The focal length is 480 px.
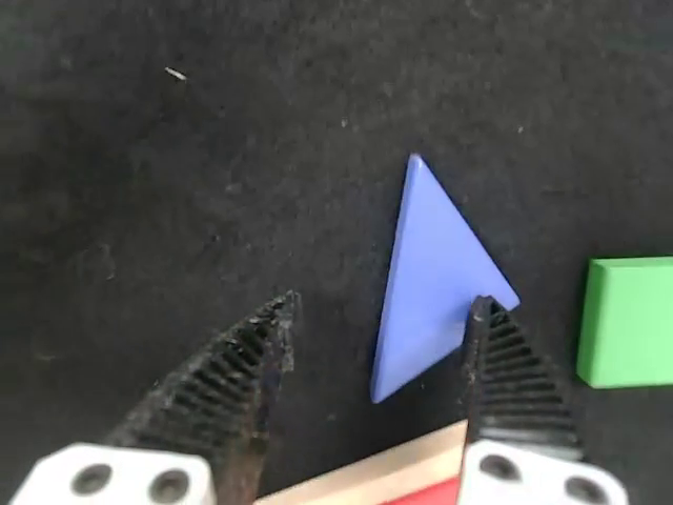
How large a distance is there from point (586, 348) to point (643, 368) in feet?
0.054

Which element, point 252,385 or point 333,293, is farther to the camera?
point 333,293

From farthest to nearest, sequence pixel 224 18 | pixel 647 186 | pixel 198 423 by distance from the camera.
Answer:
pixel 647 186
pixel 224 18
pixel 198 423

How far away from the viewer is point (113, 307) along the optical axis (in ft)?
0.417

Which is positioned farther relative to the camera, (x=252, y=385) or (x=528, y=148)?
(x=528, y=148)

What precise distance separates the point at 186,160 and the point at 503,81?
8.2cm

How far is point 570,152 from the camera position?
0.421ft

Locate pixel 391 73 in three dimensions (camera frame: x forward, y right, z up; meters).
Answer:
(0.119, 0.015, 0.043)

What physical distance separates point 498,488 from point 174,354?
0.091 m

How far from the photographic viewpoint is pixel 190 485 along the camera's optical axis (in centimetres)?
7.3

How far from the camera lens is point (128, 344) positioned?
130 millimetres

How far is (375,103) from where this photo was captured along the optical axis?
4.74 inches

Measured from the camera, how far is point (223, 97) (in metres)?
0.116

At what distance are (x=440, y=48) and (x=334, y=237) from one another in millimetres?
54

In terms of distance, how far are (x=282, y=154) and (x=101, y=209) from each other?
1.86 inches

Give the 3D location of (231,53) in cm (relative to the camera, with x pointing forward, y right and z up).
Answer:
(11.4, -2.3, 4.6)

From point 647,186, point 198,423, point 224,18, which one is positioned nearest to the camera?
point 198,423

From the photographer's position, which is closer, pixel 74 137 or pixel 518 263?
pixel 74 137

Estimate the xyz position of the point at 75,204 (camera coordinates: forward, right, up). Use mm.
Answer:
(119, -63, 10)

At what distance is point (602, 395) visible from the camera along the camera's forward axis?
0.150m

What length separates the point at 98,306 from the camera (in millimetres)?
126

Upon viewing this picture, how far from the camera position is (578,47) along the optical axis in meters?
0.122

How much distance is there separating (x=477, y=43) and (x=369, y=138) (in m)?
0.035
